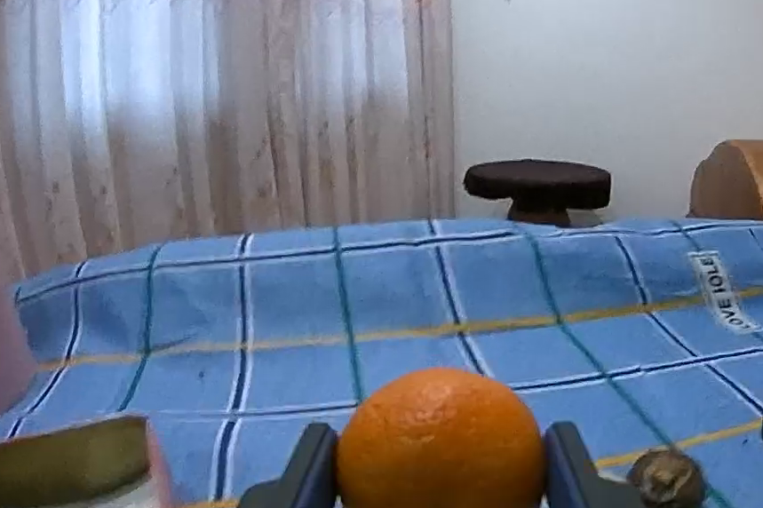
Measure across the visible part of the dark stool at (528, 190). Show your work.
Actual span: about 58.4 cm
Edge pixels: (464, 183), (610, 199)
Span in the image = sqrt((610 - 464)^2 + (199 - 183)^2) = 147 px
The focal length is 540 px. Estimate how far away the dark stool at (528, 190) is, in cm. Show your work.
Distance = focal length * actual span / span in the image = 540 * 58.4 / 147 = 214.5 cm
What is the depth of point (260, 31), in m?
1.29
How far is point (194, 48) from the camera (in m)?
1.12
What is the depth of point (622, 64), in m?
2.25
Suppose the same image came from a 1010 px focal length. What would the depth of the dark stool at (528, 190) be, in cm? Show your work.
Distance = focal length * actual span / span in the image = 1010 * 58.4 / 147 = 401.3 cm
